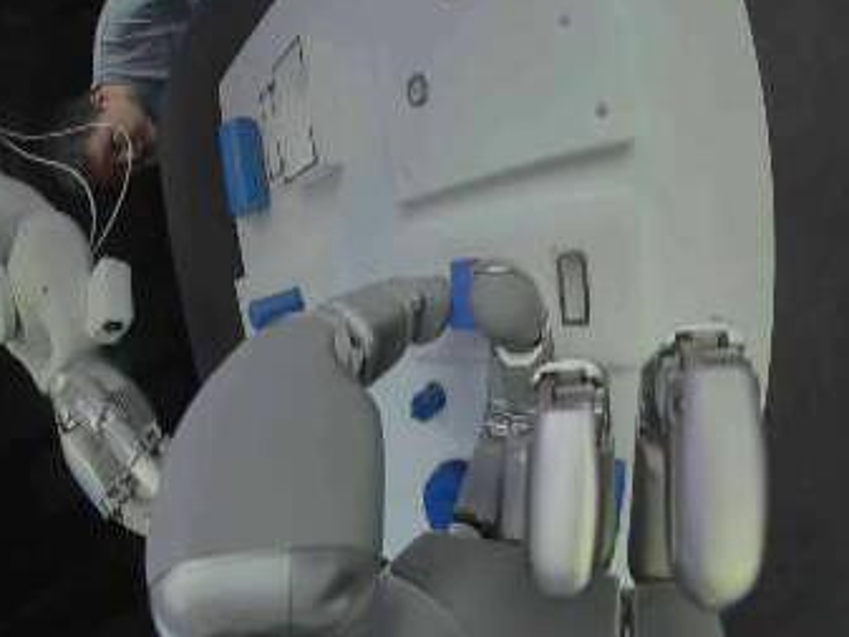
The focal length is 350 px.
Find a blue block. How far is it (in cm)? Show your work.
Position in the image: (243, 149)
Edges: (237, 120), (250, 212)
Size in the image = √((250 − 237)² + (212 − 120)²) = 93 px
Real size ≈ 6.1 cm
Depth = focal length × real size ÷ size in the image = 350 × 6.1 ÷ 93 = 23.0 cm
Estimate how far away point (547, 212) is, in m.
0.131
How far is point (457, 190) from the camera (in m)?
0.153
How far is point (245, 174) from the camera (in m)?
0.231
